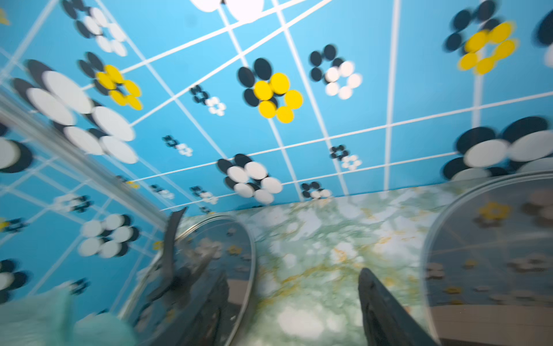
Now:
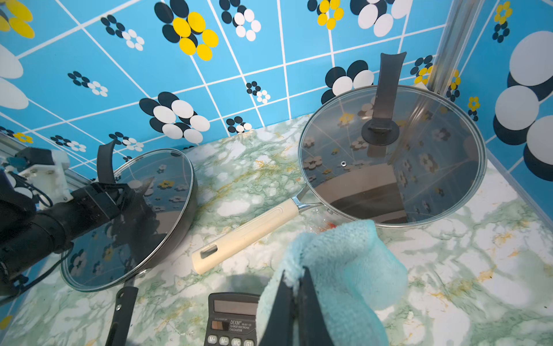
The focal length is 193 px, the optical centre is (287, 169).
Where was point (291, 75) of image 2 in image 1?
[396, 139]
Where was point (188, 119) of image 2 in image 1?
[260, 181]
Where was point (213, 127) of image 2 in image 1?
[286, 189]
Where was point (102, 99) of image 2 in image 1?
[187, 158]
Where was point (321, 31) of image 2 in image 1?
[463, 78]
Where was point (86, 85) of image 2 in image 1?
[175, 146]
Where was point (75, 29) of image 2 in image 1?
[169, 100]
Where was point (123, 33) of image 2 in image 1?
[207, 100]
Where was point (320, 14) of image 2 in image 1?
[465, 54]
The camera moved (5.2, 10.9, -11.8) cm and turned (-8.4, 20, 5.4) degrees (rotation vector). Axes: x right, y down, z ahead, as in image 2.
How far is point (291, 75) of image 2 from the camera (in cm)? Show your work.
Match in image 1: (396, 139)
Lens distortion: small, but non-square pixels can throw off triangulation
Depth ≈ 50.3 cm
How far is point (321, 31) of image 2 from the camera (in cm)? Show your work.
Match in image 1: (463, 78)
Lens distortion: small, but non-square pixels can throw off triangulation
Depth ≈ 43.4 cm
